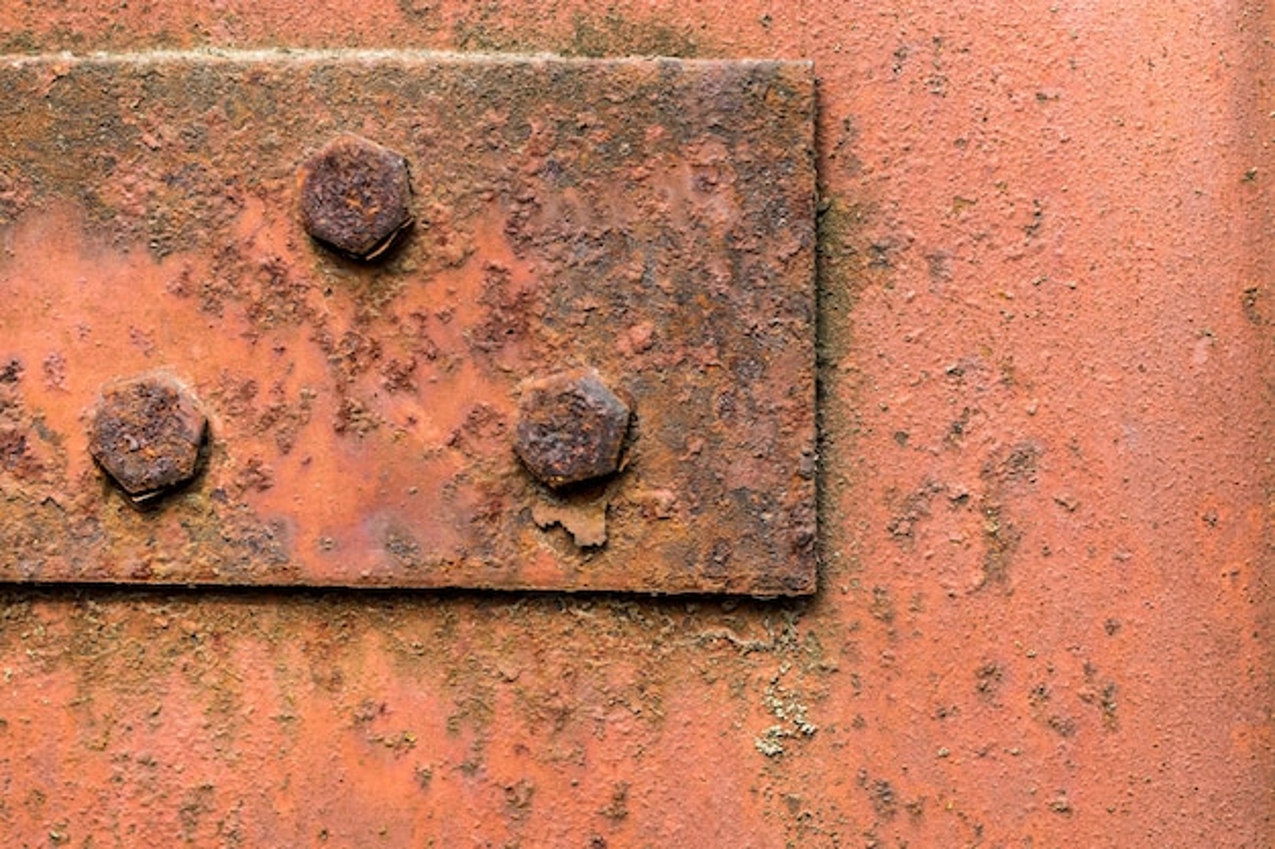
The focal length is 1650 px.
Question: Looking at the picture, what's the actual width of the rusty bolt @ column 147, row 434? Roughly is fine. Tell me briefly.
Answer: The breadth of the rusty bolt @ column 147, row 434 is about 2 centimeters.

